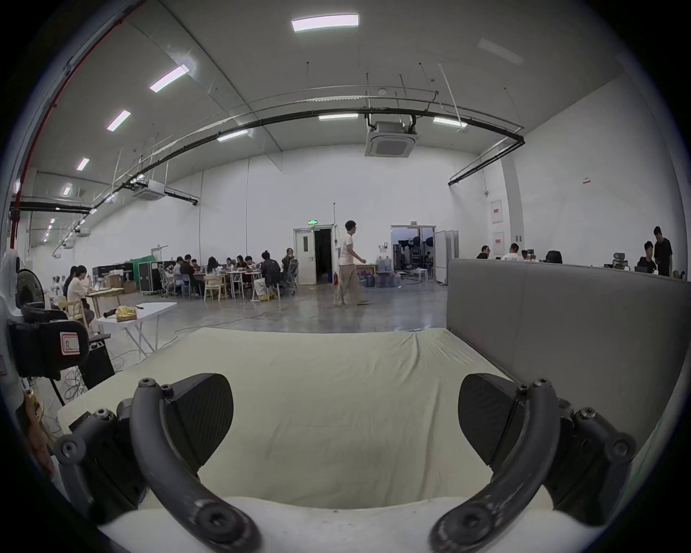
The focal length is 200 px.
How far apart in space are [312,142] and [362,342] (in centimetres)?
749.1

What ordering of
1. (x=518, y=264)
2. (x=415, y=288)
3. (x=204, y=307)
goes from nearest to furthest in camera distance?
(x=518, y=264) < (x=204, y=307) < (x=415, y=288)

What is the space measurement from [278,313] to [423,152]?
24.587 feet

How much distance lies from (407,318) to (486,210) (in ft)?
21.473

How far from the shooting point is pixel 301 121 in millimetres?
5040

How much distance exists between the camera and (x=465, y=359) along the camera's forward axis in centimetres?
88.0

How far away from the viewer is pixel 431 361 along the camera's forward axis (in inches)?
36.43

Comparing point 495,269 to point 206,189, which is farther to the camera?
point 206,189

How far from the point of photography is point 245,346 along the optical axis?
116.2 cm

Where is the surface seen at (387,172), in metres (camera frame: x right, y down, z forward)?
(1.540, -3.779, 6.754)

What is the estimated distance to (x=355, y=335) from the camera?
4.493 feet

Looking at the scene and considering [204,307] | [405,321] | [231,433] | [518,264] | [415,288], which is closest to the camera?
[231,433]

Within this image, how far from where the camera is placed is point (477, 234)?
6.767 metres

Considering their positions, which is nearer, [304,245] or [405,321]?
[405,321]

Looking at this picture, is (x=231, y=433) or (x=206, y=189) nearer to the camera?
(x=231, y=433)

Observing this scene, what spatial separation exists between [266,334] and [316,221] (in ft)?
20.079

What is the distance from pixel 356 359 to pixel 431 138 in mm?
7918

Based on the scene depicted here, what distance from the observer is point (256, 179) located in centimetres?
688.6

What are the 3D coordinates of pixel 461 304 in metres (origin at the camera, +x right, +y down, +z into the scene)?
(0.722, 0.173, 1.136)

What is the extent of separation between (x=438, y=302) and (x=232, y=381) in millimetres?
4379

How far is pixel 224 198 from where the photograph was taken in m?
6.986

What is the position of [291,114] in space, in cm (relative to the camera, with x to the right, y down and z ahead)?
(-98.9, -297.3, 290.4)

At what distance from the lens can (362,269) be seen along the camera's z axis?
6.680 meters
